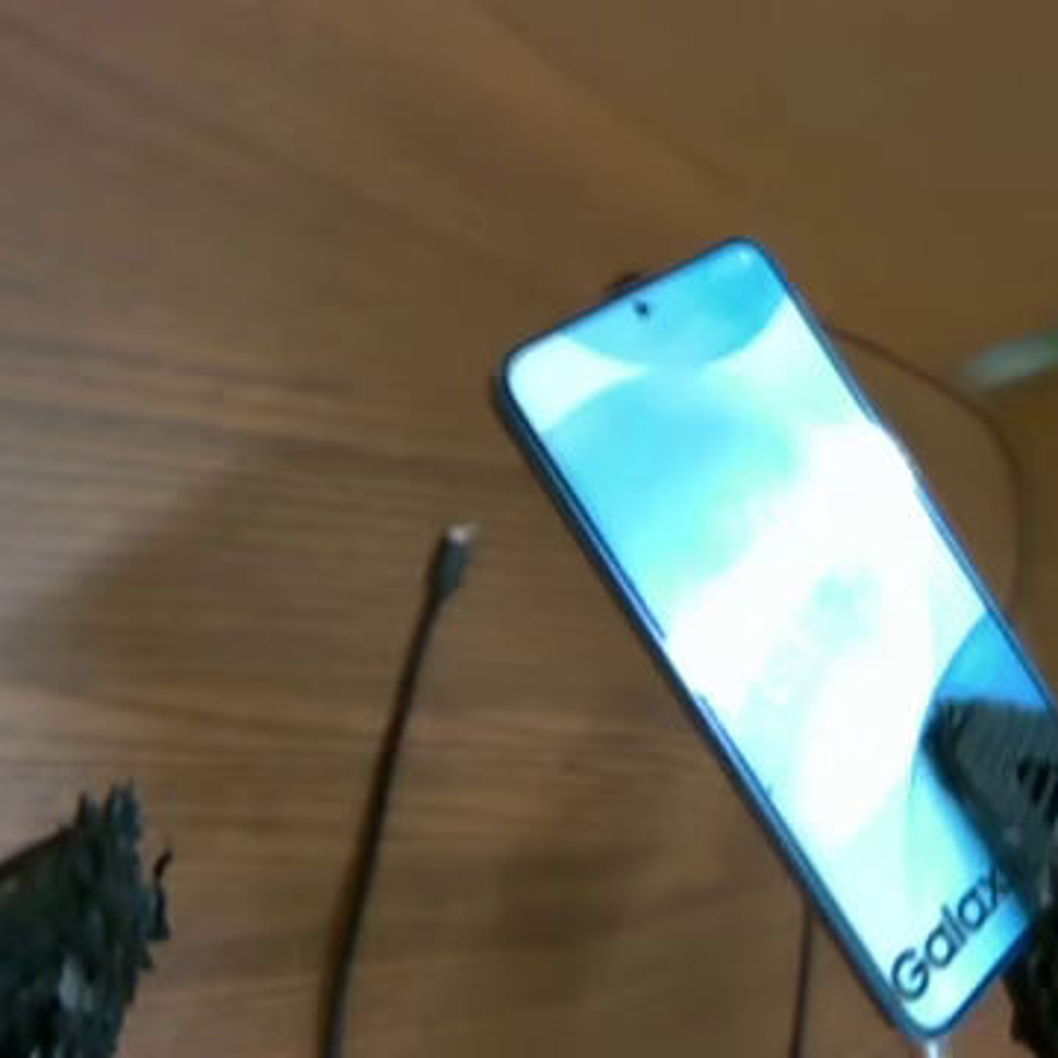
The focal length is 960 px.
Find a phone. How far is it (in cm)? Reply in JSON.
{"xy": [727, 471], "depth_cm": 19.5}
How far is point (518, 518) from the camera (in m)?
0.42
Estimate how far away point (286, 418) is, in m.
0.34
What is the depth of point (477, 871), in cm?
35.5
